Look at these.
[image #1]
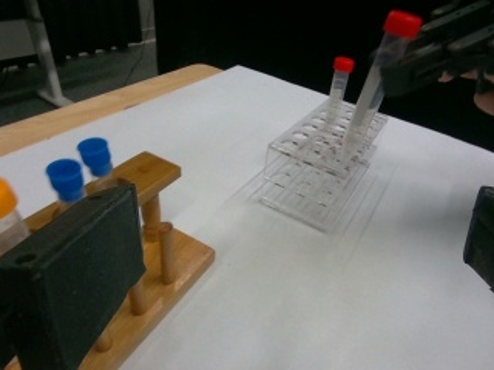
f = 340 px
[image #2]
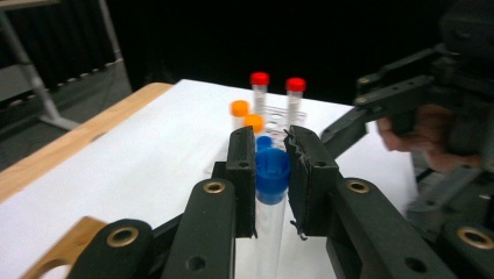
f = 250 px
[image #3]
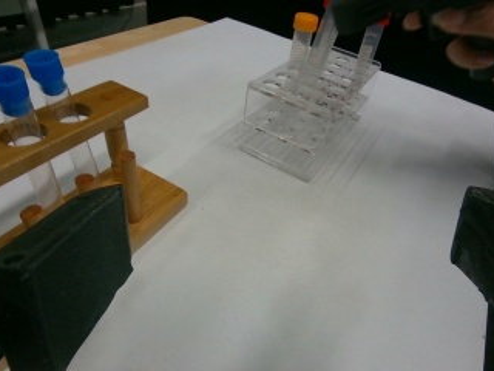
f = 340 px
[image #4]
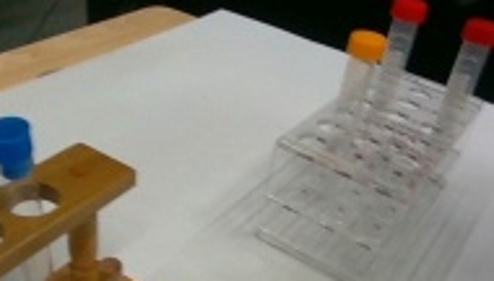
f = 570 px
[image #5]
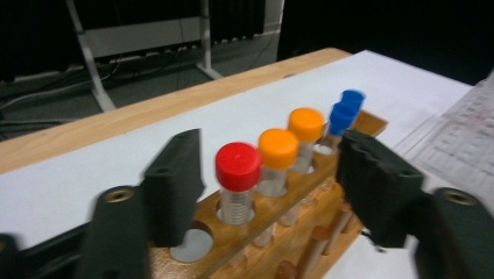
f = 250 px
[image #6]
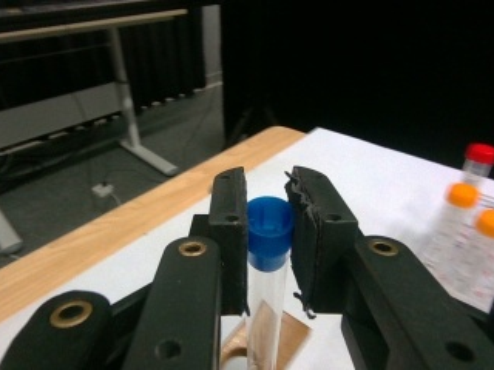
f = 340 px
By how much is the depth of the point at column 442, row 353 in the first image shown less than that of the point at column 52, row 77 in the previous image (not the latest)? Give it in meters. 1.450
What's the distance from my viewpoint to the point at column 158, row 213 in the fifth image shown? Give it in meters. 0.072
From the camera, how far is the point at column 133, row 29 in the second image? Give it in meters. 1.290
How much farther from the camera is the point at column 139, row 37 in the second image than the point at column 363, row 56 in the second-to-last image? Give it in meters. 0.711
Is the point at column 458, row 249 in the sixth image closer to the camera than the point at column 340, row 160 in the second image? Yes
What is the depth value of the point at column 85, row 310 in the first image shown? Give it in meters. 0.068
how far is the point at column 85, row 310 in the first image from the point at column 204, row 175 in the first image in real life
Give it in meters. 0.323
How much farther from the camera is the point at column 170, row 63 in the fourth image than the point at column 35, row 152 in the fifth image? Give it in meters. 0.248
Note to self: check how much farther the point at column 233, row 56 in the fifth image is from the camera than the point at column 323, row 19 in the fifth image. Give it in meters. 0.828
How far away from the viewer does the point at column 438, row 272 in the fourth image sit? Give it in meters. 0.356
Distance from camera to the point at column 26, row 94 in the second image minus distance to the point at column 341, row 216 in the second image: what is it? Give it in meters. 1.737
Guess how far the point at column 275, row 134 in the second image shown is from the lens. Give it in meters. 0.328
